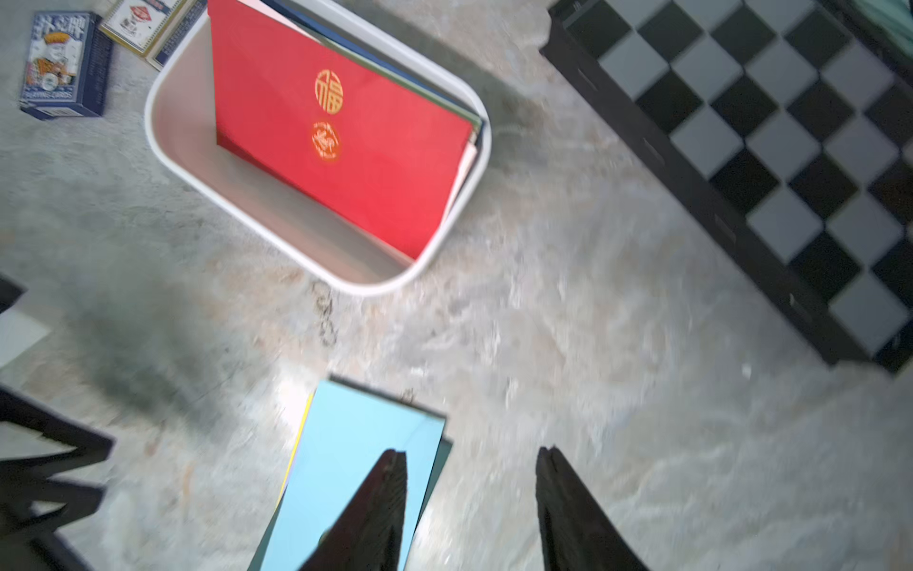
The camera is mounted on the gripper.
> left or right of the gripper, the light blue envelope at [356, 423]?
left
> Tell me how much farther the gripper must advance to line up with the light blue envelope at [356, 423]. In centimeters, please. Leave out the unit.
12.9
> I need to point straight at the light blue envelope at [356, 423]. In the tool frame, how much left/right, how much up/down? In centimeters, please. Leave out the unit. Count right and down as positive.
[-9.4, 13.3]
